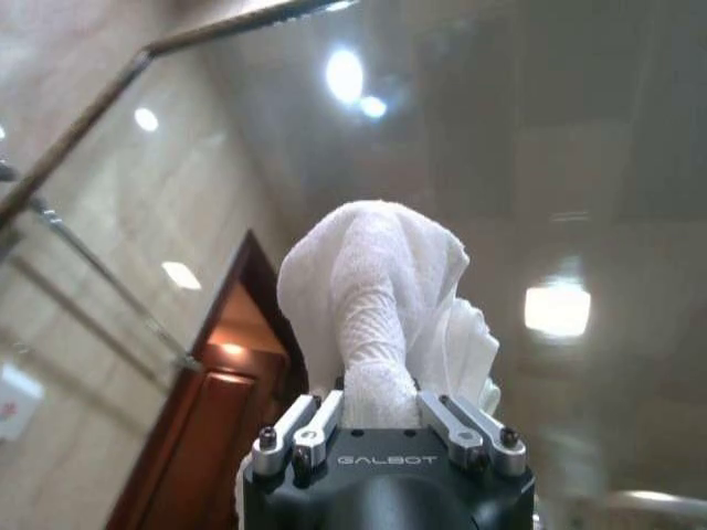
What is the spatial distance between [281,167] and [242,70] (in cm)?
30.2

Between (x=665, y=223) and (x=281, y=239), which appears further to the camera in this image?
(x=281, y=239)

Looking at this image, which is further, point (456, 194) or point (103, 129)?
point (456, 194)

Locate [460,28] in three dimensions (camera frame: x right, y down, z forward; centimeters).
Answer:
(26.0, -46.7, 91.7)

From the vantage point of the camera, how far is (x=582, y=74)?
35.02 inches

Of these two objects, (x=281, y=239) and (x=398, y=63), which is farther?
(x=281, y=239)

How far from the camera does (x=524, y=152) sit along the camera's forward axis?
105.5cm

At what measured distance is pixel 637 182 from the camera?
1.000 metres

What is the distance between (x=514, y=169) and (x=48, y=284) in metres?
1.269

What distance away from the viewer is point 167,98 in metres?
1.080

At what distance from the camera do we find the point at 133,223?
998 millimetres

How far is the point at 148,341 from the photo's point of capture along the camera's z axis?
3.436 ft

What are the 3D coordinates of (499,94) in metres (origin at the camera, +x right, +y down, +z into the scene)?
(0.388, -0.363, 0.983)

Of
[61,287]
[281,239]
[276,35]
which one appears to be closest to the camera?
[61,287]

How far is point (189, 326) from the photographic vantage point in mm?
1154

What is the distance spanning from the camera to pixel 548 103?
37.57 inches

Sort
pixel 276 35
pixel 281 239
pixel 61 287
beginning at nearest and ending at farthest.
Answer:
1. pixel 61 287
2. pixel 276 35
3. pixel 281 239

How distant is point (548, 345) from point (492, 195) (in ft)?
2.124

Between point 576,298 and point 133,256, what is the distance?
1479 millimetres

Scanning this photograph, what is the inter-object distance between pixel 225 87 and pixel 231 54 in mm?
112

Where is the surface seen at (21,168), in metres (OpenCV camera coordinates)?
(-0.768, -0.172, 0.802)

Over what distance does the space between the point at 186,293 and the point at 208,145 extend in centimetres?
38.4

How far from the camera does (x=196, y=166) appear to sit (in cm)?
117.7
